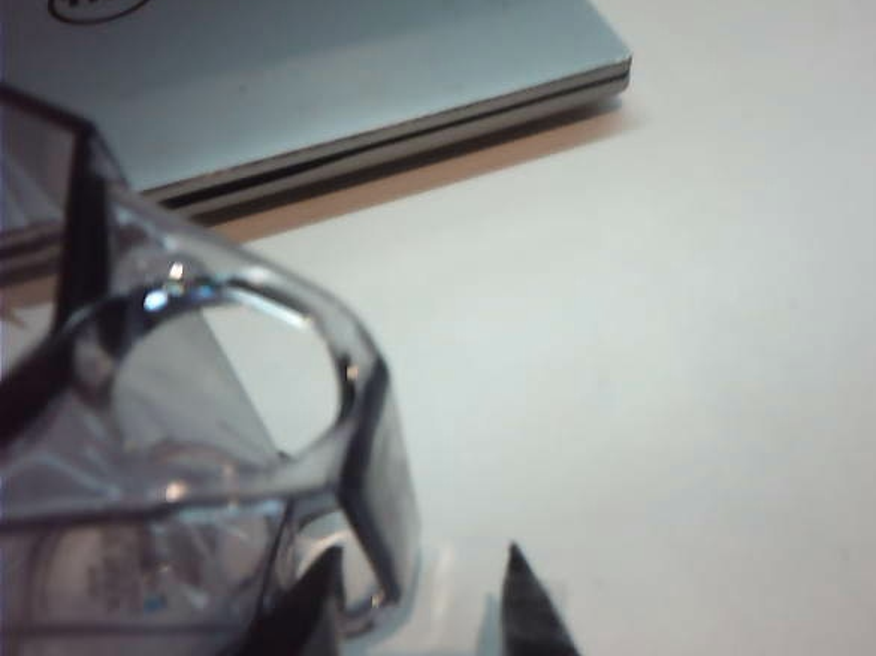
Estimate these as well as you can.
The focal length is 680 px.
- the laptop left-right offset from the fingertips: left 73 millimetres
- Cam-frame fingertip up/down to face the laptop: up
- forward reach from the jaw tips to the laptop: 162 millimetres
